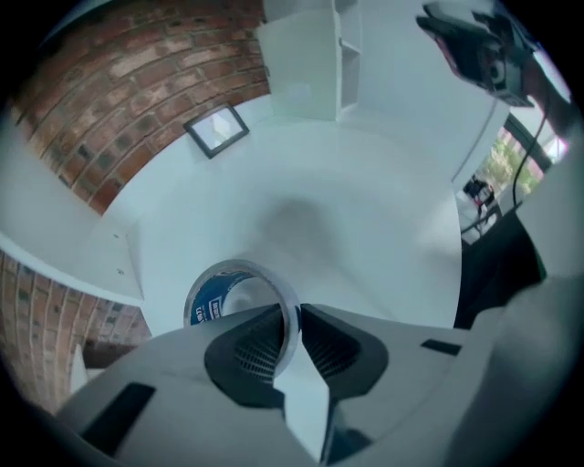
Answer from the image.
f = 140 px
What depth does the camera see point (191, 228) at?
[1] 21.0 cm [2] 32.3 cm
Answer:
1
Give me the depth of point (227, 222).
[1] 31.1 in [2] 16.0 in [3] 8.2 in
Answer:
3
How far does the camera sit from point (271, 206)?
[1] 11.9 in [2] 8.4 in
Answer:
2
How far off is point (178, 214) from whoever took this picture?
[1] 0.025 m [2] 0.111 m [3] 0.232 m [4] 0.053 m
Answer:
3
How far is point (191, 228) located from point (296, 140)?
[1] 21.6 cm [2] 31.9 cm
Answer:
2
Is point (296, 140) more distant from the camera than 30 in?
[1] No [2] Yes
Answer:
1
